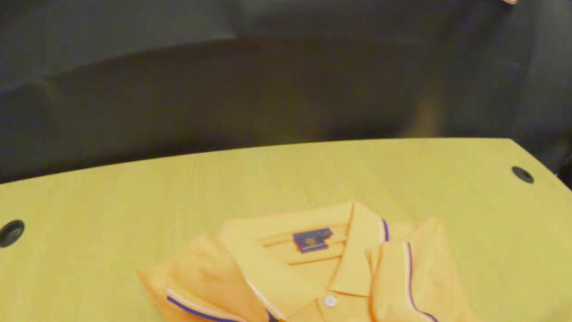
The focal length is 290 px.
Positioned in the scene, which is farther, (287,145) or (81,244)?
(287,145)

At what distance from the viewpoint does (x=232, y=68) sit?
424 mm

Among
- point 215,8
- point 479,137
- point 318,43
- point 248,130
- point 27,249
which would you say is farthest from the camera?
point 479,137

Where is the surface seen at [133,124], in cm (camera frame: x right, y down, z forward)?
(-25.0, -7.7, 42.8)

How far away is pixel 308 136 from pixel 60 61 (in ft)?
1.52

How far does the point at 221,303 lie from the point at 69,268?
9.60 inches

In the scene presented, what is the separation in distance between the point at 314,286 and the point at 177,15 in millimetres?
450

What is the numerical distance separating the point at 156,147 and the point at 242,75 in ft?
0.65

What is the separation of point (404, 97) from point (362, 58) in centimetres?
12.0

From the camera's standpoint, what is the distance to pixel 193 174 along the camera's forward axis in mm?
423

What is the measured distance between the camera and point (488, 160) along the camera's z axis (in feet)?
1.62

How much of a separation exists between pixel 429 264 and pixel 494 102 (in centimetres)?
54.2

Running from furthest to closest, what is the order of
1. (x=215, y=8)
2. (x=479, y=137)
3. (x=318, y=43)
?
(x=479, y=137) → (x=318, y=43) → (x=215, y=8)

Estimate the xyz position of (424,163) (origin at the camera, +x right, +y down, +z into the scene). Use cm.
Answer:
(24.4, -0.3, 46.8)

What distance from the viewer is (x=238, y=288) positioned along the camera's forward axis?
0.15 metres

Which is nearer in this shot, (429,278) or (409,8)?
(429,278)

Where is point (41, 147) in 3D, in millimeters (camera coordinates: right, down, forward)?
(-447, -51, 392)

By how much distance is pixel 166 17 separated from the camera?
36.5 cm

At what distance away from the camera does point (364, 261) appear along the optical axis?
0.26 meters

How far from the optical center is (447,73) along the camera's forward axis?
48.7 centimetres

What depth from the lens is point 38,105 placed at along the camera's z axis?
1.177 feet

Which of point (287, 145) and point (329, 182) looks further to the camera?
point (287, 145)

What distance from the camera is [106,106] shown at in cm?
40.1
